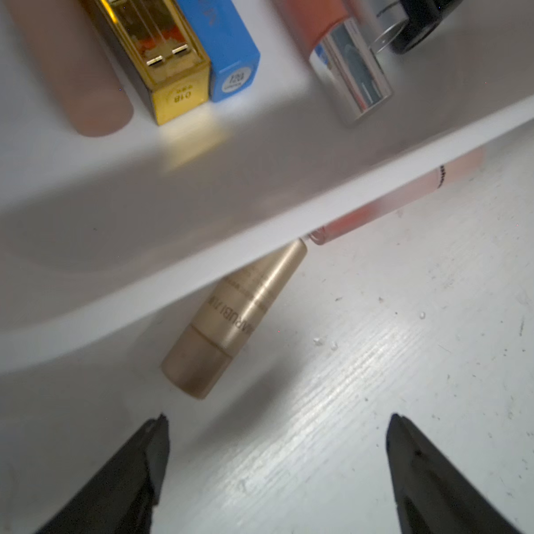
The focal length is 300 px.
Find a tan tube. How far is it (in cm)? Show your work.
Location: (53, 23)
Opposite edges: (42, 74), (99, 45)
Span in pixels = √((99 − 42)² + (74 − 45)²) = 64 px
Actual span ≈ 2.0 cm
Distance from the camera = focal length × actual span ÷ span in pixels = 300 × 2.0 ÷ 64 = 9.4 cm
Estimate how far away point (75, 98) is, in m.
0.096
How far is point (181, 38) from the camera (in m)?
0.098
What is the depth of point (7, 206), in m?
0.101
